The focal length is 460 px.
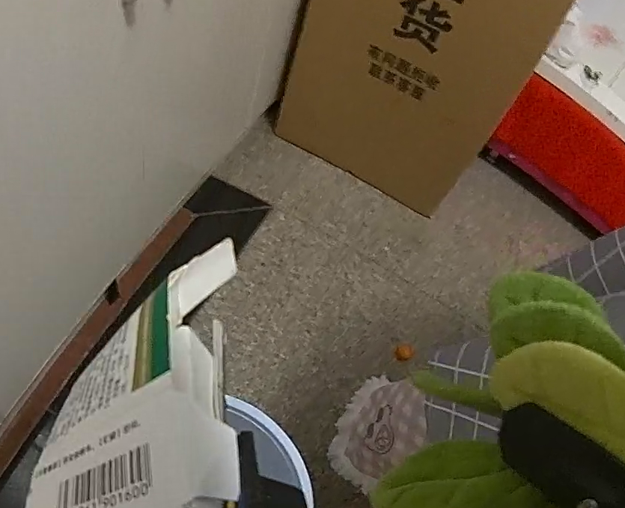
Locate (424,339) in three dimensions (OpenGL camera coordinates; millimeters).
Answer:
(229, -165, -905)

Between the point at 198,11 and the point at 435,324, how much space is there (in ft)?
2.384

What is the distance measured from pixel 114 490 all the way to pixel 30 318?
52.0cm

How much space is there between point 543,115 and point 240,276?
0.942 m

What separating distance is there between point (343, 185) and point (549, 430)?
1.007 m

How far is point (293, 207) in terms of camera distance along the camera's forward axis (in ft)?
3.273

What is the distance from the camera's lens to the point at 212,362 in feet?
0.372

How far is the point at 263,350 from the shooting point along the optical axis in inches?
30.97

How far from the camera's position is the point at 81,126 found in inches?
16.75

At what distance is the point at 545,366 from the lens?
105mm

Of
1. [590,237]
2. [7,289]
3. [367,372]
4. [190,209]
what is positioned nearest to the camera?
[7,289]

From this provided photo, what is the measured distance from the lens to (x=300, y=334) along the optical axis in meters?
0.826

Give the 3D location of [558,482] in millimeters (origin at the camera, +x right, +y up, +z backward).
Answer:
(61, -49, -88)

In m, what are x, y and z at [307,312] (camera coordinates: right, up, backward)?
(-0.009, -0.108, -0.858)

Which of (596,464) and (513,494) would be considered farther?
(513,494)

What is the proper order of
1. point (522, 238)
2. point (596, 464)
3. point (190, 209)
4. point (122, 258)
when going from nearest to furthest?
point (596, 464) → point (122, 258) → point (190, 209) → point (522, 238)

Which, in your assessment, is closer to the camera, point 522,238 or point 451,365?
point 451,365

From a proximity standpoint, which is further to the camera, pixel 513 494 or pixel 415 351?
pixel 415 351

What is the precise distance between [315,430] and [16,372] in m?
0.482

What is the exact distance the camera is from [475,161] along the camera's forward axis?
133.4 centimetres

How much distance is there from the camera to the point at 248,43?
29.11 inches

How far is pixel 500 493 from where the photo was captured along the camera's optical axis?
0.113 meters

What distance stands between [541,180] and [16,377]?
139.8cm
